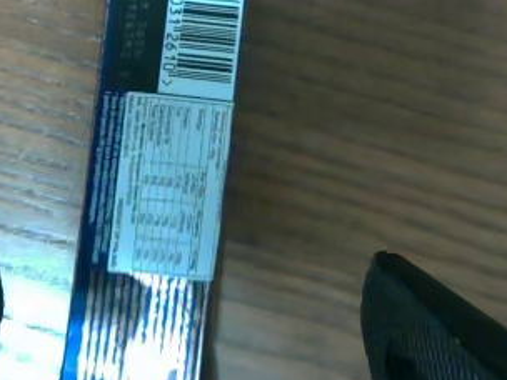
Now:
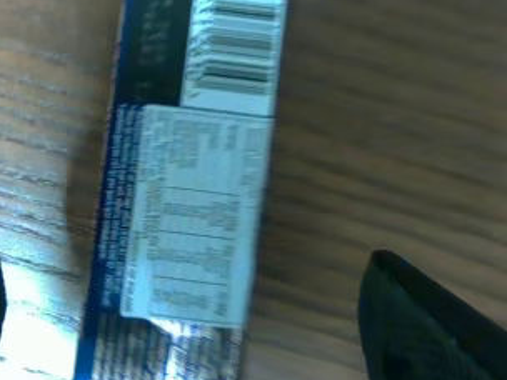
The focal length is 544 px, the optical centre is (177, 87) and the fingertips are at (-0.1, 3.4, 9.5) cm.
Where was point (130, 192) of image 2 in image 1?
[115, 165]
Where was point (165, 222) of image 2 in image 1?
[145, 191]
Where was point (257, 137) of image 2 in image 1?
[222, 118]
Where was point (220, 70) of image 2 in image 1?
[190, 62]
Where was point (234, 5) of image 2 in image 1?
[201, 8]
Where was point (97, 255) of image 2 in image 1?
[87, 219]
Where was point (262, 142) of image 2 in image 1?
[227, 122]
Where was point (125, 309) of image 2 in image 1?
[112, 265]
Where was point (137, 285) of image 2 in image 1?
[121, 245]
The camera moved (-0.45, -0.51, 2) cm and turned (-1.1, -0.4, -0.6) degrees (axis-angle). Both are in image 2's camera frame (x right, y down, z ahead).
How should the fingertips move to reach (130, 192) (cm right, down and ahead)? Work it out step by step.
Same point in image 1: (115, 165)
Lens distortion: small
Without the rotation = (115, 165) rotated by (1.1, 0.4, 0.6) degrees = (118, 154)
Shift in y = 154 - 192 = -38 px
Pixels from centre = 154 - 87 = 67 px
Depth = (focal length * move down - pixels from centre * move ahead) / shift = (544 * (-0.51) - 67 * 2) / (-38) = (-277.44 - 134) / (-38) = -411.44 / (-38) = 10.8 cm
Right of the camera = (x - centre x) * depth / focal length = (130 - 177) * 10.8 / 544 = -0.9 cm
Down from the camera = (y - centre y) * depth / focal length = (192 - 87) * 10.8 / 544 = 2.1 cm
Offset = (right, down, depth) - fingertips = (-0.9, 2.1, 10.8) - (-0.1, 3.4, 9.5) = (-0.8, -1.3, 1.3) cm
Between the fingers? no
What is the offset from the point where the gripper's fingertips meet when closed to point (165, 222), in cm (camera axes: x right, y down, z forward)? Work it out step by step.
Same point in image 1: (145, 191)
Lens distortion: small
Without the rotation = (145, 191) rotated by (1.1, 0.4, 0.6) degrees = (148, 180)
Shift in y = 180 - 222 = -42 px
Pixels from centre = 180 - 87 = 93 px
Depth = (focal length * move down - pixels from centre * move ahead) / shift = (544 * (-0.51) - 93 * 2) / (-42) = (-277.44 - 186) / (-42) = -463.44 / (-42) = 11.0 cm
Right of the camera = (x - centre x) * depth / focal length = (165 - 177) * 11.0 / 544 = -0.2 cm
Down from the camera = (y - centre y) * depth / focal length = (222 - 87) * 11.0 / 544 = 2.7 cm
Offset = (right, down, depth) - fingertips = (-0.2, 2.7, 11.0) - (-0.1, 3.4, 9.5) = (-0.1, -0.7, 1.5) cm
Between the fingers? no
